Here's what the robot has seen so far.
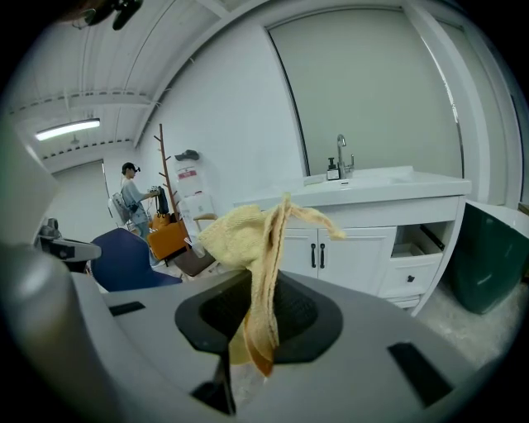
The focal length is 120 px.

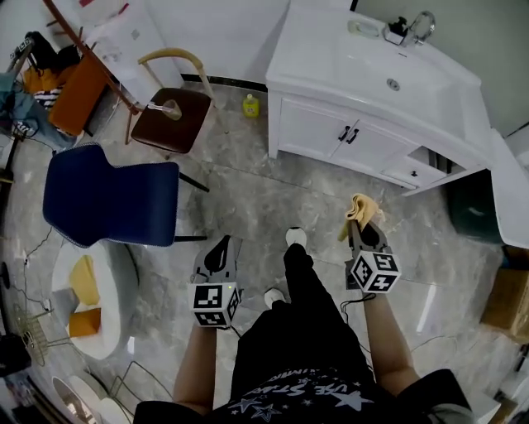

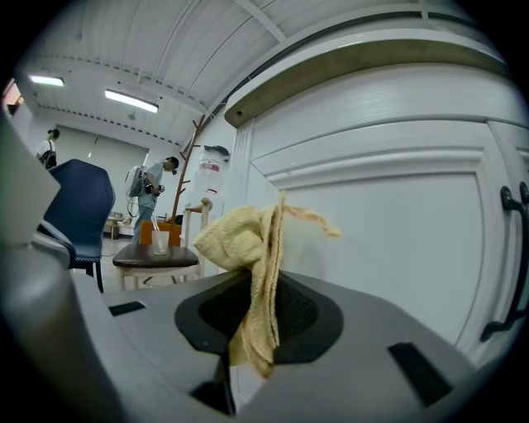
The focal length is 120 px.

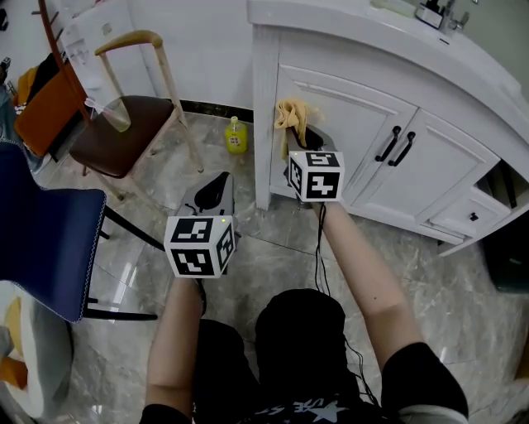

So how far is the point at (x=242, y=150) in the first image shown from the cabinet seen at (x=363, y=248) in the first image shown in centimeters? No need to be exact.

Roughly 109 centimetres

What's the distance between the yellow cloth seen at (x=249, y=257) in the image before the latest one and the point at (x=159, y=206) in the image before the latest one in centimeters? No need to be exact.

Roughly 410 centimetres

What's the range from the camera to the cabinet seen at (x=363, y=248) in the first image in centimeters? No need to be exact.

Roughly 39 centimetres

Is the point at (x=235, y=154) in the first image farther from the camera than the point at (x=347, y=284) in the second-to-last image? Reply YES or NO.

YES

